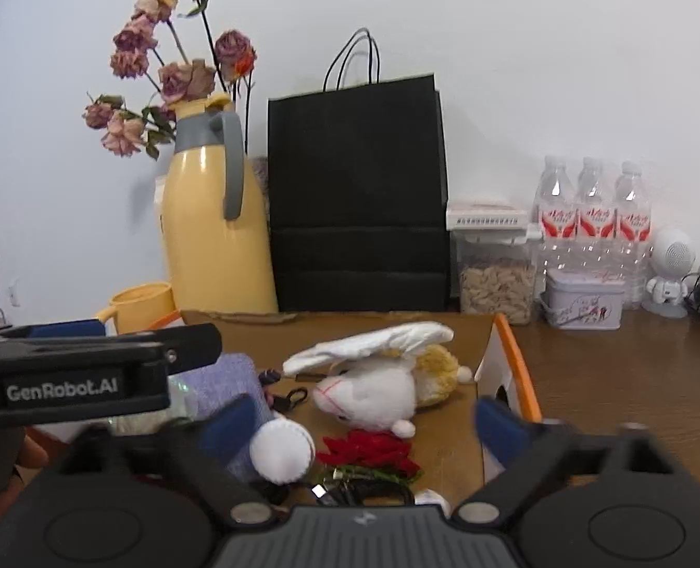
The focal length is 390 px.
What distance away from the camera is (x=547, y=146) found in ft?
1.68

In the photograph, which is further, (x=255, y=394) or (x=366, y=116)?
(x=366, y=116)

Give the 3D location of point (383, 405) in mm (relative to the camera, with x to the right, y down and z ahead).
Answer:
(19, 70, 215)

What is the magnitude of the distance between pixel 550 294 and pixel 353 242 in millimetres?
274

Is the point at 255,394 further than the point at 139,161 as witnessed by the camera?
No

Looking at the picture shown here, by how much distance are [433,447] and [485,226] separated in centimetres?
27.1

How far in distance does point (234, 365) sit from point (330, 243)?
0.989ft

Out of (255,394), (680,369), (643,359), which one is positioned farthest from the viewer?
(643,359)

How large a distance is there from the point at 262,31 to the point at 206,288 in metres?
0.49

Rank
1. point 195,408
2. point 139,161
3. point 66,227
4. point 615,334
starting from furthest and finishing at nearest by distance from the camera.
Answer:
1. point 66,227
2. point 139,161
3. point 615,334
4. point 195,408

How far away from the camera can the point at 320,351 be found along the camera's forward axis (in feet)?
0.71

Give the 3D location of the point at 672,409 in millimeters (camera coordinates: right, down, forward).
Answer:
(286, 107, 241)

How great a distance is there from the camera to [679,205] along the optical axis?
45.1 centimetres

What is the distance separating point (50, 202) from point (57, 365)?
120.1cm

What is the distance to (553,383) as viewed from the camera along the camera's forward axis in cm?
32.3

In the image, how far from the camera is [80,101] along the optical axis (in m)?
0.77

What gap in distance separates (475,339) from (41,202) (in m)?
1.29

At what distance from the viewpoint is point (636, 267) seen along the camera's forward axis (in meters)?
0.46

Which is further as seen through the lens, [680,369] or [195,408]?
[680,369]

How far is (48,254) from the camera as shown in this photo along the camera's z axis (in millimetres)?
964

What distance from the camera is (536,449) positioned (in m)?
0.07

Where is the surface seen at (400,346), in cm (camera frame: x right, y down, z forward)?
(2.8, 3.4, 21.2)

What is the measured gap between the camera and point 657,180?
18.01 inches
